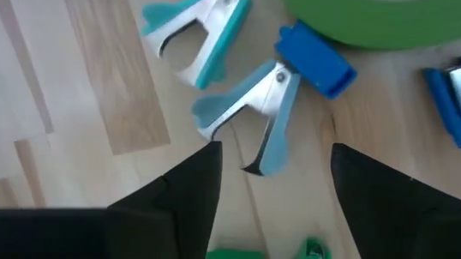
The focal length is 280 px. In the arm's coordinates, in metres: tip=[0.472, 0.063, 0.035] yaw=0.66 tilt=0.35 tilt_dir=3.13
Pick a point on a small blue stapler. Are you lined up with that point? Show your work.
Small blue stapler: pixel (314, 59)
Going straight down, the gripper lands at: (288, 139)
Offset right in the picture ≈ 0.011 m
Offset up in the picture ≈ 0.037 m
Picture right, in the arm's axes = (cos(yaw), sin(yaw)) = (cos(0.66), sin(0.66)) = (0.790, 0.613)
Picture up, in the arm's axes = (-sin(yaw), cos(yaw)) = (-0.613, 0.790)
Move = offset right × picture right + offset up × picture up = 0.011 × (0.790, 0.613) + 0.037 × (-0.613, 0.790) = (-0.014, 0.036) m
Target = tip + move = (0.472, 0.063) + (-0.014, 0.036) = (0.458, 0.099) m
Length of the move = √((-0.014)² + 0.036²) = 0.039 m
Lined up (within 0.02 m)? 0.039 ≥ 0.02, so no
